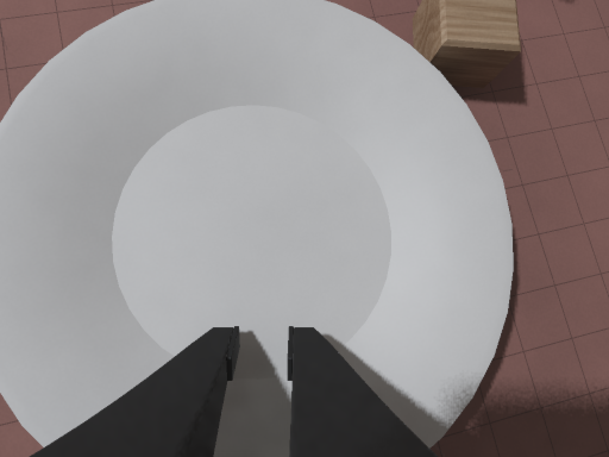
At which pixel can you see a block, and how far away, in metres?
(468, 38), 0.142 metres

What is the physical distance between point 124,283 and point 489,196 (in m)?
0.116

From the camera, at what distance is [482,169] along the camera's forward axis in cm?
14.5

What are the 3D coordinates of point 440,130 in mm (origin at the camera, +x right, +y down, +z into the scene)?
(44, -32, 148)

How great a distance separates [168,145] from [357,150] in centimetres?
6.3

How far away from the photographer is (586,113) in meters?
0.173

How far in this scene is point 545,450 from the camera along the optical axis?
14.7 cm

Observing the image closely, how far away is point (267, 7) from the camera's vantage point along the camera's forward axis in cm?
14.8

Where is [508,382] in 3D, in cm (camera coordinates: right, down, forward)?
(6.7, 5.1, 15.0)

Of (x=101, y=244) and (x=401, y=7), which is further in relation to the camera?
(x=401, y=7)

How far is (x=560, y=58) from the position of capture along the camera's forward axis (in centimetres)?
17.6

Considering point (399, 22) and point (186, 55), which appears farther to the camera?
point (399, 22)

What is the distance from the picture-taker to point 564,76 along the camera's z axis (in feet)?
0.573

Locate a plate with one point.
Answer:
(246, 217)

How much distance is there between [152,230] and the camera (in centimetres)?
14.2

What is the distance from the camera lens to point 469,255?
0.466 feet

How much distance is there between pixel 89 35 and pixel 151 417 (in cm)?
11.3

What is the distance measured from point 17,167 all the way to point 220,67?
6.8 centimetres
